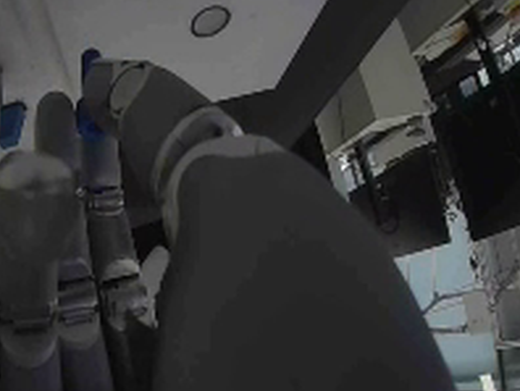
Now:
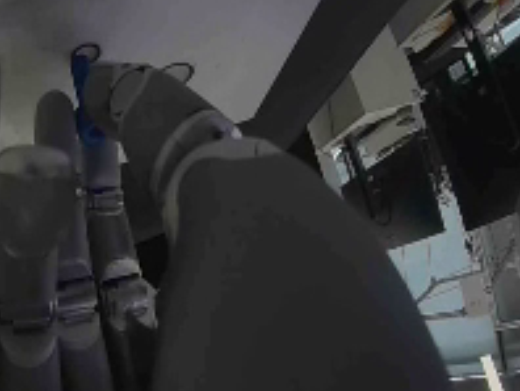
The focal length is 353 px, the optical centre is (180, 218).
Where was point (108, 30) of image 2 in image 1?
out of view
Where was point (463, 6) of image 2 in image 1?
[477, 17]
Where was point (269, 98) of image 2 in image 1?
[292, 67]
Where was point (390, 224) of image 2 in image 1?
[396, 232]
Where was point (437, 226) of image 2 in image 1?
[443, 238]
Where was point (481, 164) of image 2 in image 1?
[490, 174]
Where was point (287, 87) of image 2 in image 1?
[310, 59]
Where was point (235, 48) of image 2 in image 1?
[268, 2]
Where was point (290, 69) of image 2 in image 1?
[314, 38]
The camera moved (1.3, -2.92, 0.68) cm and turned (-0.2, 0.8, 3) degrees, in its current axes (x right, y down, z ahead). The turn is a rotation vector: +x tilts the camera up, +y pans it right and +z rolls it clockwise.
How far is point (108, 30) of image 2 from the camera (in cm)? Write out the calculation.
In image 1: out of view, so can't triangulate
Depth by eye ~ 12.1 cm
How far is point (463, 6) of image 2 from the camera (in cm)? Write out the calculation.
In image 1: (477, 17)
Lens distortion: too large to triangulate
Depth by eye ~ 70.3 cm
